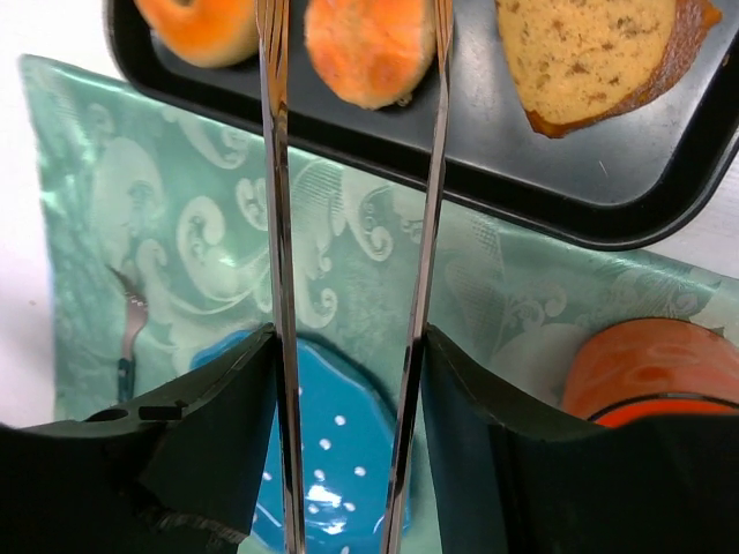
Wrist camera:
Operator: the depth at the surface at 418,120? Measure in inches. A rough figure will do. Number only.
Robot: 9
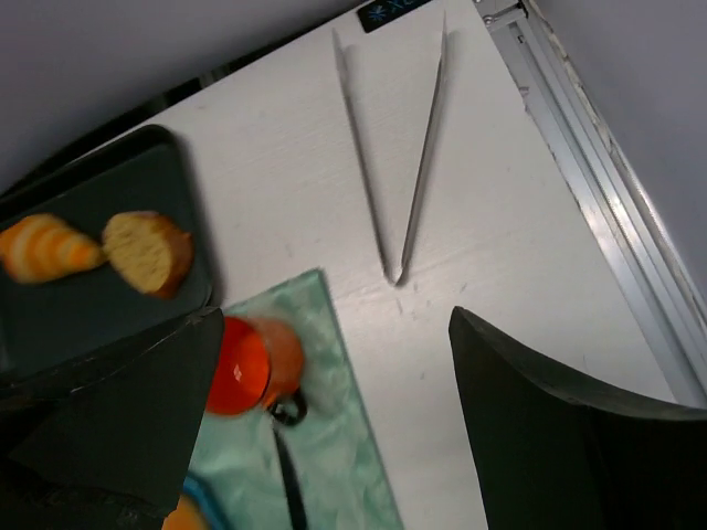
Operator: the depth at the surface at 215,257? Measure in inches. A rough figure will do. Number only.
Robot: 19
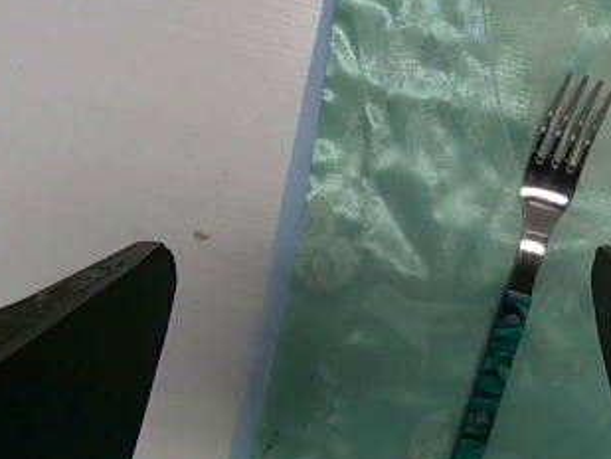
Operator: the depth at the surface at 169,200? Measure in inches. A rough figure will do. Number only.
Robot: 14
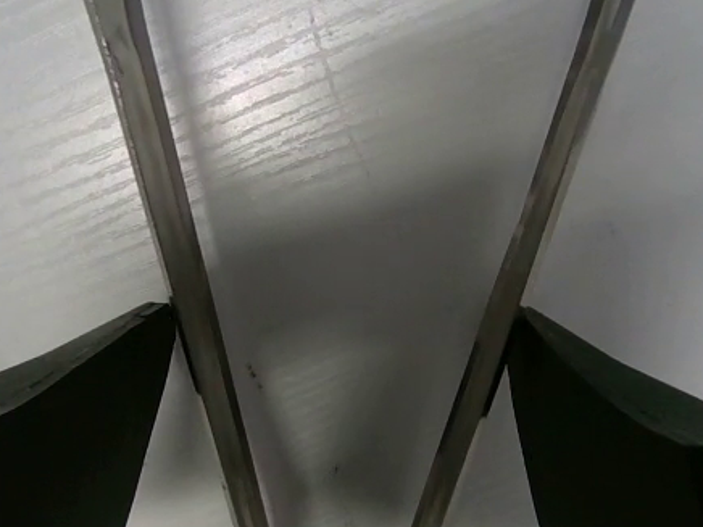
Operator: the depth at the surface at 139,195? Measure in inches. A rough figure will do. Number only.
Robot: 6
